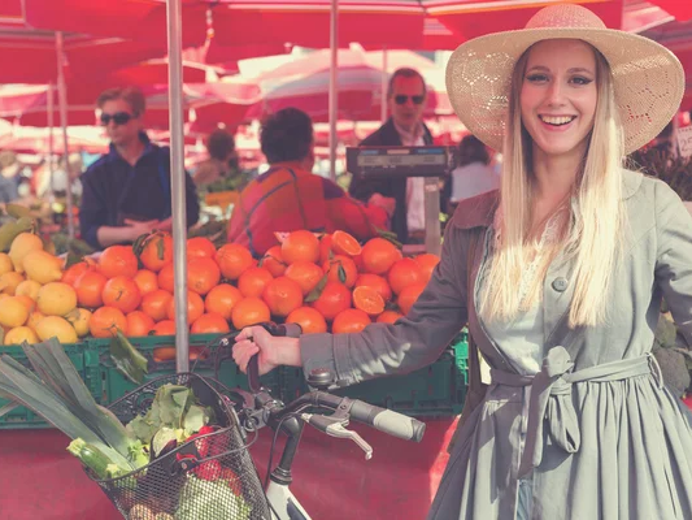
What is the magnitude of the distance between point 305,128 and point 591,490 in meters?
2.79

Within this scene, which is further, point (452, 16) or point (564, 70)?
point (452, 16)

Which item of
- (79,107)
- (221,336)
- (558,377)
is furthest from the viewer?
(79,107)

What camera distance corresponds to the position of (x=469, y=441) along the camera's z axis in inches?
82.1

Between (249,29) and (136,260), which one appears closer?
(136,260)

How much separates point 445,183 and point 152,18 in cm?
334

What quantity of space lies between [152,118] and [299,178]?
974 centimetres

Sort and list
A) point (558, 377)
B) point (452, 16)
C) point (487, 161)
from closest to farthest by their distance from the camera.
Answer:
1. point (558, 377)
2. point (452, 16)
3. point (487, 161)

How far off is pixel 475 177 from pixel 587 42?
17.8 feet

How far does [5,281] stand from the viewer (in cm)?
304

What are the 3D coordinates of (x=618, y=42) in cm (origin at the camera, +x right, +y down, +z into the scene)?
(62, -50, 200)

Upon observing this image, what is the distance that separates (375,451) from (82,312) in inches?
41.7

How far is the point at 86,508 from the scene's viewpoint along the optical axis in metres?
2.63

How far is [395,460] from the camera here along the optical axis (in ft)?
9.10

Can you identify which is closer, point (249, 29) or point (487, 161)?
point (249, 29)

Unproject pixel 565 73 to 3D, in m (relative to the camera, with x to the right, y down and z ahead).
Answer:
(0.51, -0.43, 2.04)

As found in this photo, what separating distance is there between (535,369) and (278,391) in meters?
0.97

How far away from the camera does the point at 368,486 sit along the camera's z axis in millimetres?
2750

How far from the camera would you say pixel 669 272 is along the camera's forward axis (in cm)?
191

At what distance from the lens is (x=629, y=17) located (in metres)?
5.23

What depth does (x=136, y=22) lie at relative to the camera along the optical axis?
4734mm

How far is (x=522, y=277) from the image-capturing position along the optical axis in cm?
199

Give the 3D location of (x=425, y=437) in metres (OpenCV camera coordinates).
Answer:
(0.25, 0.57, 2.82)
